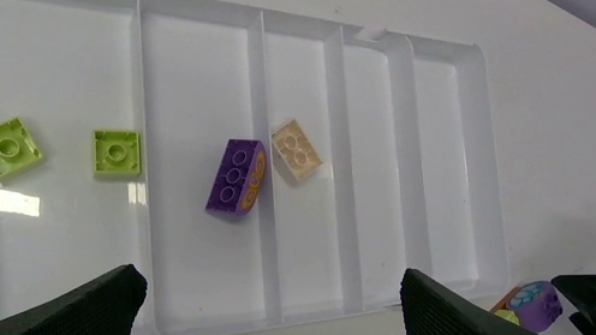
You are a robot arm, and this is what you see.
Operator: Once the photo is flipped top to bottom, which side of the frame holds the lime green lego at (6, 144), right or left?
Robot: left
Operator: If every pixel's x is replaced by image width minus x, does the purple lego at (244, 161) then sit to the right or left of the lime green lego at (6, 144)?
Robot: left
